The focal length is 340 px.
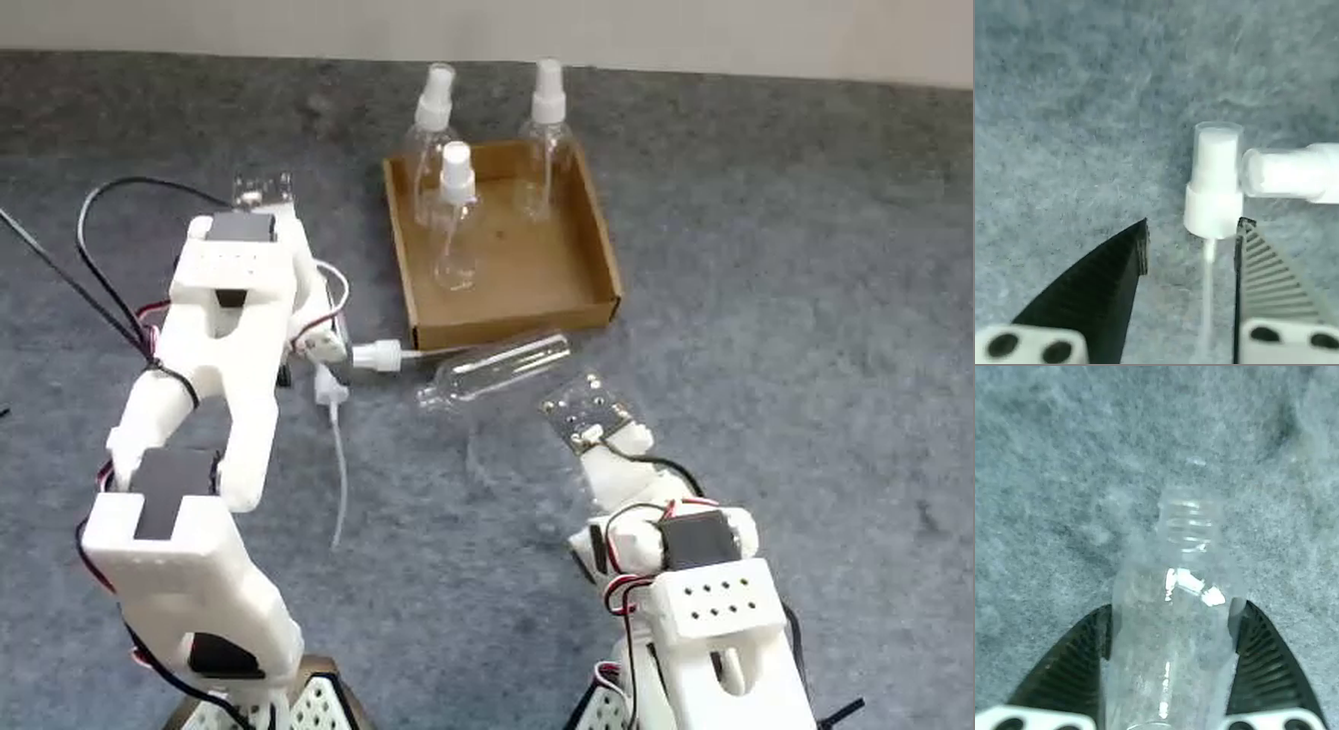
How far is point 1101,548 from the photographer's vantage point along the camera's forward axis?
137 mm

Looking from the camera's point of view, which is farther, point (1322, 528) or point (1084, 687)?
point (1322, 528)

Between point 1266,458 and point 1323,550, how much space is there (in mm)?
45

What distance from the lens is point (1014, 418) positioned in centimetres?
12.8

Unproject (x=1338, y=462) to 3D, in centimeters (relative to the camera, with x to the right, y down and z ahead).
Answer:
(7.2, -3.4, 13.1)

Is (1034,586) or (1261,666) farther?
(1034,586)

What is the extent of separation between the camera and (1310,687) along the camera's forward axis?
0.083 metres

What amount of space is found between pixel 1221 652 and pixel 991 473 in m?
0.111

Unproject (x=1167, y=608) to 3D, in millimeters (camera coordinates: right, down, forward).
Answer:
(4, 23, 131)

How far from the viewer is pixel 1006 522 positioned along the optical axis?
0.443 feet

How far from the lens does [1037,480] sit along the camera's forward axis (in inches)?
5.20

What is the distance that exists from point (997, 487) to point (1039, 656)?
6.9 centimetres

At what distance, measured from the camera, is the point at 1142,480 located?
0.434ft

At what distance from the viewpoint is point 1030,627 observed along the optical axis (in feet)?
0.469

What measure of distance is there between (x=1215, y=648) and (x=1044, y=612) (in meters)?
0.070

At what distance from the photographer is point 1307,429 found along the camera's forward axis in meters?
0.129

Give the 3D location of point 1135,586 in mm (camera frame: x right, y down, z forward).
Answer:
(-8, 15, 131)

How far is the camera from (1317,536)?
0.136 metres

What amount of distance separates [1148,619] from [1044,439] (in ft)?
0.254

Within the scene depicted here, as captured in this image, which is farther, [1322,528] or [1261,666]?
[1322,528]

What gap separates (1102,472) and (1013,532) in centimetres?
4.1
